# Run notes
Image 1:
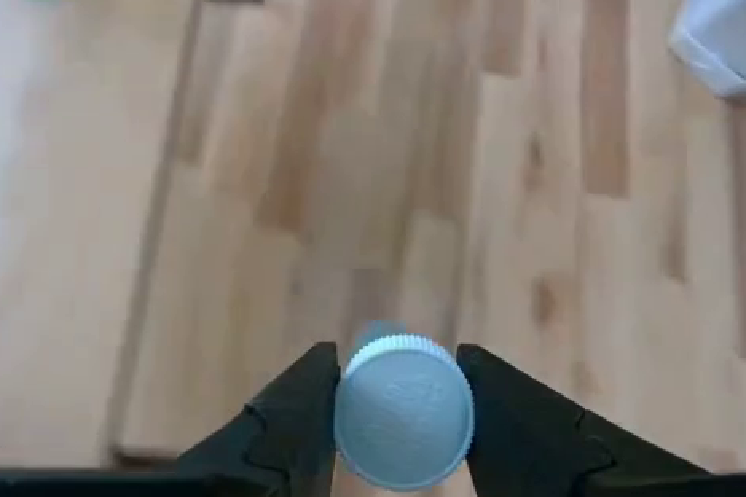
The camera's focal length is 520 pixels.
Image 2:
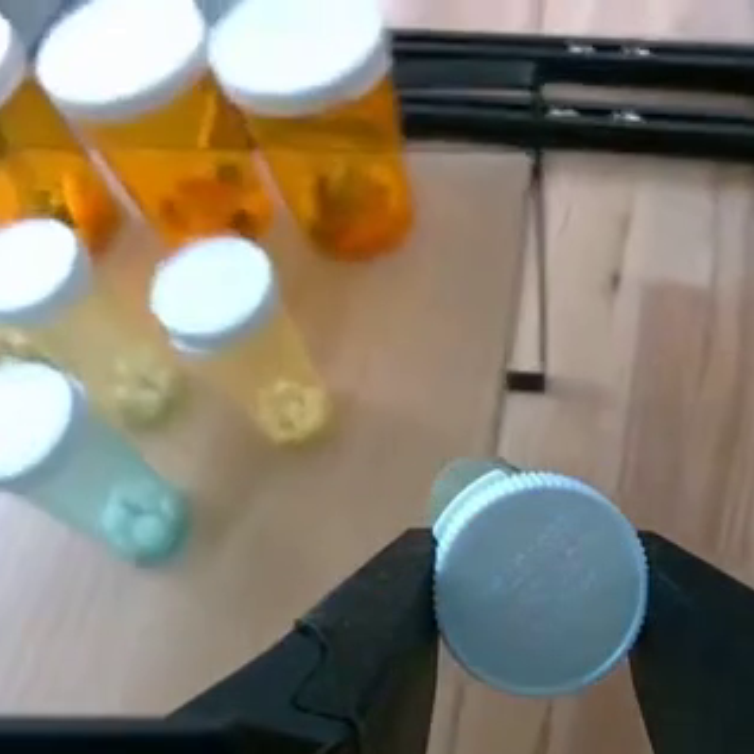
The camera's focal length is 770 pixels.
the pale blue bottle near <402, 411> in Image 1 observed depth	9 centimeters
